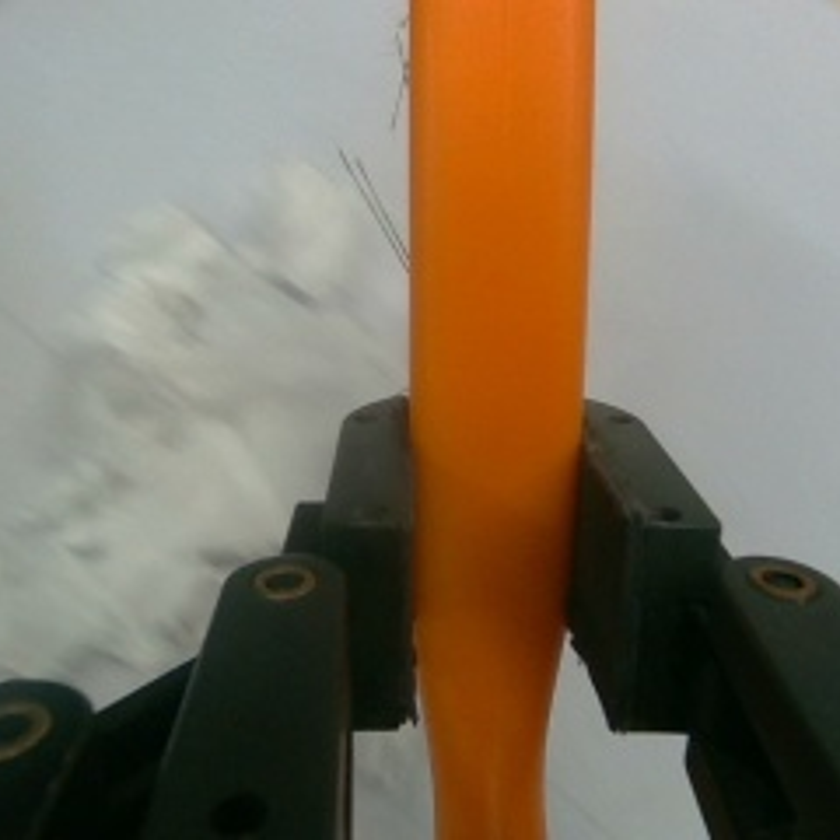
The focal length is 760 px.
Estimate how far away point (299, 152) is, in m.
0.276
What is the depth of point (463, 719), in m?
0.100
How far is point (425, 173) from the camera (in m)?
0.086
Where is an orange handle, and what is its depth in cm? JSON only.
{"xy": [495, 264], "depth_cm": 8.6}
